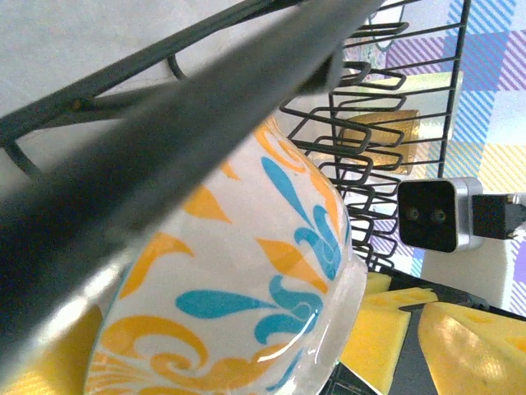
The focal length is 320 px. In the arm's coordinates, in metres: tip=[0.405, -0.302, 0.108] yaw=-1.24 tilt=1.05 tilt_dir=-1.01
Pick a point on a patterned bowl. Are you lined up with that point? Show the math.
Patterned bowl: pixel (274, 302)
Where the gripper would land, going straight down: (86, 258)
Error right in the picture ~ -0.013 m (measured in the arm's xy plane; from this camera angle, the point appears right of the landing spot)
Error up in the picture ~ 0.017 m (measured in the arm's xy plane; from this camera angle, the point appears below the landing spot)
Picture right, in the arm's axes = (cos(yaw), sin(yaw)) = (cos(-1.24), sin(-1.24)) = (0.325, -0.946)
Picture up, in the arm's axes = (-sin(yaw), cos(yaw)) = (0.946, 0.325)
Move = error right * picture right + error up * picture up = -0.013 * (0.325, -0.946) + 0.017 * (0.946, 0.325) = (0.012, 0.018) m
Goal = tip + move = (0.405, -0.302) + (0.012, 0.018) = (0.417, -0.284) m
Distance to move = sqrt(0.012**2 + 0.018**2) = 0.022 m
Lined up (within 0.02 m)? 0.022 >= 0.02, so no
